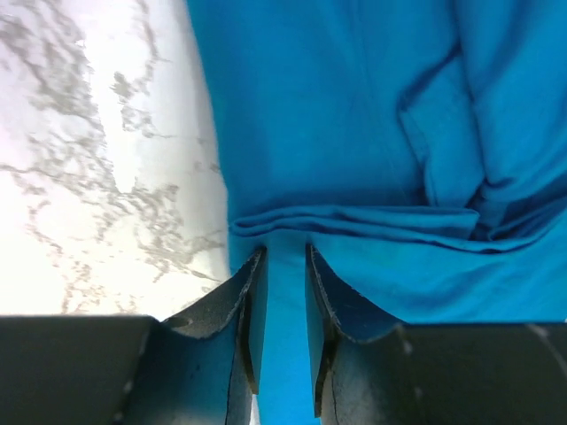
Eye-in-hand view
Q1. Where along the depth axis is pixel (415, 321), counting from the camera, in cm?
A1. 19.2

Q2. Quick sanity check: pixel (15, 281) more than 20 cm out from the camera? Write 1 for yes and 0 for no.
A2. 0

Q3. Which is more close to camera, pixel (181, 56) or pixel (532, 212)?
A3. pixel (181, 56)

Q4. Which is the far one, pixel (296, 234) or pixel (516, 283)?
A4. pixel (516, 283)

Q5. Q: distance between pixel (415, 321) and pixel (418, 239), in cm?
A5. 5.4

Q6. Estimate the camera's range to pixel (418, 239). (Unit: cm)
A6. 16.8

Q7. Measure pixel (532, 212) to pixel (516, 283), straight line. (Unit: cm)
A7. 5.0

